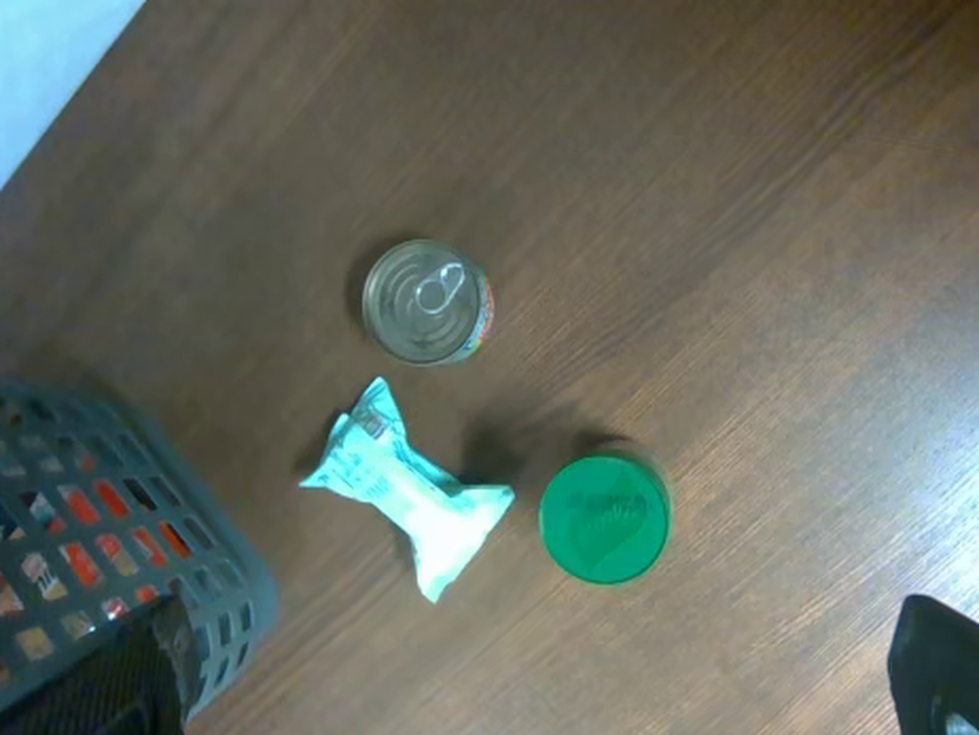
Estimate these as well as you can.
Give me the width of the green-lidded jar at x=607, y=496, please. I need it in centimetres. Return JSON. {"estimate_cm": 6.5}
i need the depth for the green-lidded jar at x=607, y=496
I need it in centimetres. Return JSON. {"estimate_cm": 34.6}
